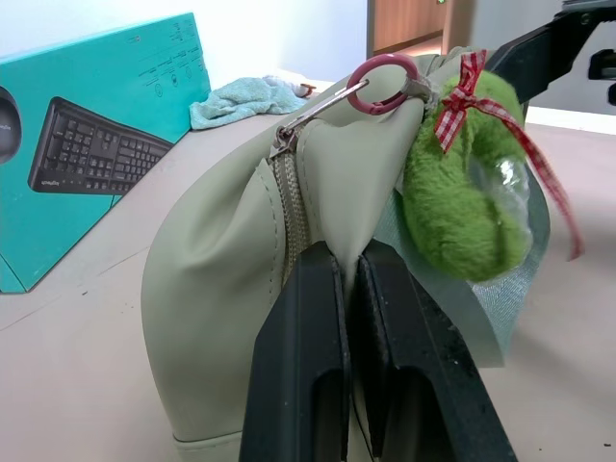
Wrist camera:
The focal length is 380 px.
Please tell me the depth of the zipper at 290,192 as seen from the camera. Use a full sentence.

The zipper at 290,192 has a depth from the camera of 102 millimeters.

What depth does the camera see the spot at pixel 37,435 at? Use a full sentence.

The distance between the lens and the spot at pixel 37,435 is 197 millimeters.

Which is closest to the camera between the spot at pixel 198,146 and the spot at pixel 141,192? Use a full sentence.

Measured from the camera, the closer of the spot at pixel 198,146 and the spot at pixel 141,192 is the spot at pixel 141,192.

Range to the spot at pixel 506,89? Use a full sentence.

The spot at pixel 506,89 is at a depth of 112 millimeters.

Estimate the camera's range to the spot at pixel 239,161. Use a full sentence.

The camera is separated from the spot at pixel 239,161 by 116 millimeters.

